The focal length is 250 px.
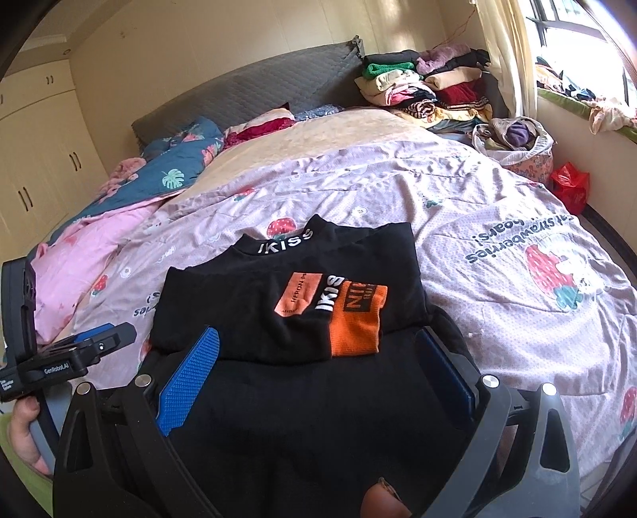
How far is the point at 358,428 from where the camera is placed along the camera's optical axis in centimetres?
16.6

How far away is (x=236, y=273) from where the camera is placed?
0.355 m

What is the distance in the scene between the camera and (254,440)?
0.173 meters

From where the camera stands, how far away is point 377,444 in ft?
0.505

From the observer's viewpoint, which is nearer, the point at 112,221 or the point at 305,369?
the point at 305,369

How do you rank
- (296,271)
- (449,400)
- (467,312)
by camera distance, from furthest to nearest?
1. (296,271)
2. (467,312)
3. (449,400)

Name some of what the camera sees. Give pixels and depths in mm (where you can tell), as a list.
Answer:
- red bag (569, 183)
- orange cuff (358, 326): 243 mm
- grey headboard (278, 79): 1557 mm
- bed (497, 207): 326 mm

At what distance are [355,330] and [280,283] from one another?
0.404ft

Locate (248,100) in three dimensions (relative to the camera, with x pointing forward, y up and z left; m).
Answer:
(1.627, 1.312, 0.557)

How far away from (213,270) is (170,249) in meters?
0.210

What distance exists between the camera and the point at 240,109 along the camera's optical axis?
5.440ft

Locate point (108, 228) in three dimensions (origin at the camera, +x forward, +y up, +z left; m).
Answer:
(0.664, 0.122, 0.778)

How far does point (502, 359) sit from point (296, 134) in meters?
1.326

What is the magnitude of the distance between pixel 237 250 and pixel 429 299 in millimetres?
307

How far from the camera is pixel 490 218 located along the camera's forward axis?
1.062ft

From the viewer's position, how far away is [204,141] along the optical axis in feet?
3.866

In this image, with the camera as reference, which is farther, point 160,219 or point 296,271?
point 160,219

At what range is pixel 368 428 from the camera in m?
0.164
